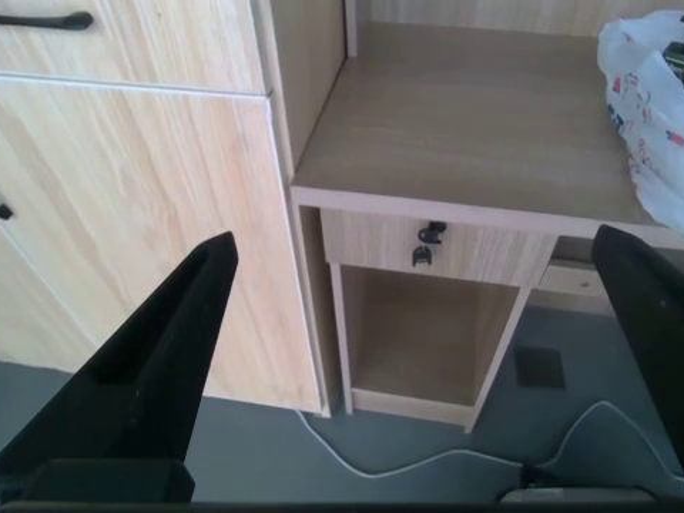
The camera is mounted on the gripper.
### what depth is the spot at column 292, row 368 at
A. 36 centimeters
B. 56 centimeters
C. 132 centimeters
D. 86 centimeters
D

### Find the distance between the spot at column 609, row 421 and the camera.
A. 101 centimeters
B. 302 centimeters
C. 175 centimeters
A

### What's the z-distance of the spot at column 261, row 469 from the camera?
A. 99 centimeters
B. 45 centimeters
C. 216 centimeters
A

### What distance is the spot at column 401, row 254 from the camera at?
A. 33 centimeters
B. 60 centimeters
B

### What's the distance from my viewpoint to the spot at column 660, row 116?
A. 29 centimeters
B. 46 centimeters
B

